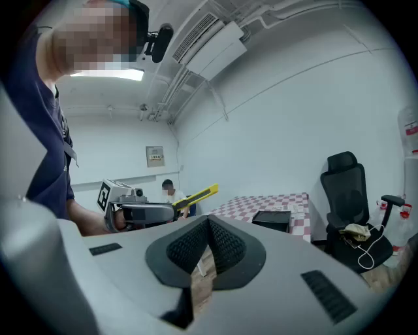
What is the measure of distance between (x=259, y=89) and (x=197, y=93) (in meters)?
1.455

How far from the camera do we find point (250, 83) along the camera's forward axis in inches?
45.71

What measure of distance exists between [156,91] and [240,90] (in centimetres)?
178.2

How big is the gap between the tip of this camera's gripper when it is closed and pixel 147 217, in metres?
0.103

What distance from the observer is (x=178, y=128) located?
2.727 metres

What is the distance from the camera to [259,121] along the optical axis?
117.4cm

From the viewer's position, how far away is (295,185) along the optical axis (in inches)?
36.26

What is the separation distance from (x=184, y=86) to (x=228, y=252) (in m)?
2.659

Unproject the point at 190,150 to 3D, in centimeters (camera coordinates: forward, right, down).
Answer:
(236.2, -43.8, -37.7)

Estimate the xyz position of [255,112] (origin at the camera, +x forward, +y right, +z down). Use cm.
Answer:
(119.3, 64.4, -73.8)

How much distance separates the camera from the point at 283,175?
102.6cm

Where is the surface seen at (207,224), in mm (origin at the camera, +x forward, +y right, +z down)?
(100, -2, 64)

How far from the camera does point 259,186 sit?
1257 mm

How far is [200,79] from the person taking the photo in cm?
182.4

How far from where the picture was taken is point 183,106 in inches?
89.06

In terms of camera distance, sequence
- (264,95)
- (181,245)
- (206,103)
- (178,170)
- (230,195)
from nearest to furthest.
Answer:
(181,245) → (264,95) → (230,195) → (206,103) → (178,170)

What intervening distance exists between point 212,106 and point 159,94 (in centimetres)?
130.6

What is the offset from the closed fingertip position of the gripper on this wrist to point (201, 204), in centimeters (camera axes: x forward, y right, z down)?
(217.4, -19.1, 88.2)

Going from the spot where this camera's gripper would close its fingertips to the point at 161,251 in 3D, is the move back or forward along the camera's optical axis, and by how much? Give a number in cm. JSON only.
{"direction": "back", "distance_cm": 6.1}

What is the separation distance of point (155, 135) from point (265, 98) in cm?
267.1

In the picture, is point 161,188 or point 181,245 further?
point 161,188

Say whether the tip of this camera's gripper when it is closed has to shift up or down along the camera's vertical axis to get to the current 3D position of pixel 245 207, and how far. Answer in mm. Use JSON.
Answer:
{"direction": "down", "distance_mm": 405}

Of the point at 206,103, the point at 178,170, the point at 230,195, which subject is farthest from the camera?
the point at 178,170

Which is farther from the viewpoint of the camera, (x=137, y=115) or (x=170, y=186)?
(x=137, y=115)

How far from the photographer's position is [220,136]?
1.687 meters

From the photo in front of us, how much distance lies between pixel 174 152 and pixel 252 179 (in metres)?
2.239

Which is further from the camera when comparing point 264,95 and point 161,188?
point 161,188
